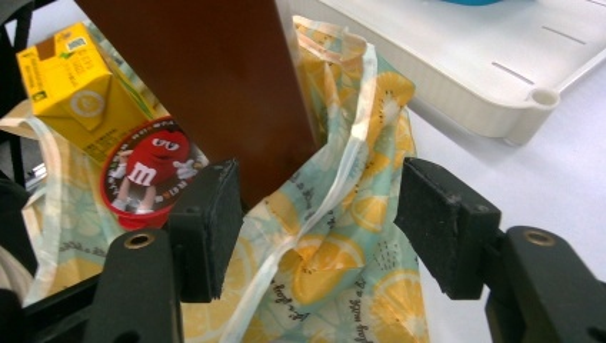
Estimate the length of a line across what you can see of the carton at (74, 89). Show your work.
True size ~ 7.2 cm
Edge pixels: (38, 44), (118, 142)
Apparent size = sqrt((118 - 38)**2 + (142 - 44)**2) = 127 px
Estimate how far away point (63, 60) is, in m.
0.165
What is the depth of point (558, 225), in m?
0.179
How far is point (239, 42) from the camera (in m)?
0.093
